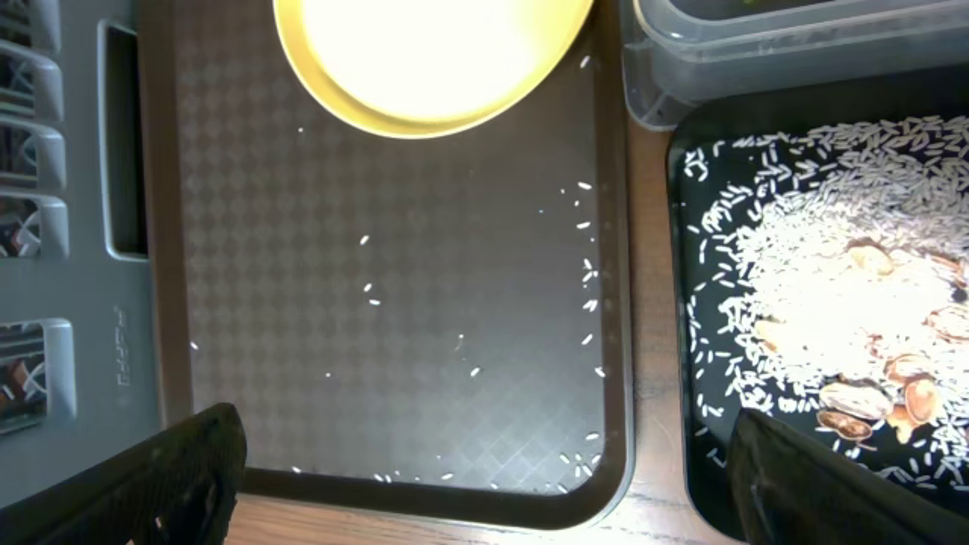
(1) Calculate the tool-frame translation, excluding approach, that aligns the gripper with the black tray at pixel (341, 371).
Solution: Left: 8.5cm, then down: 10.8cm.
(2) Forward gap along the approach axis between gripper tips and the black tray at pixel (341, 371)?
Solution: About 17.3cm.
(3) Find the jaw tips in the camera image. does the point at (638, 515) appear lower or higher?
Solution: Lower.
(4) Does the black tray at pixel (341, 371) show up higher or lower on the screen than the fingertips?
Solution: Higher.
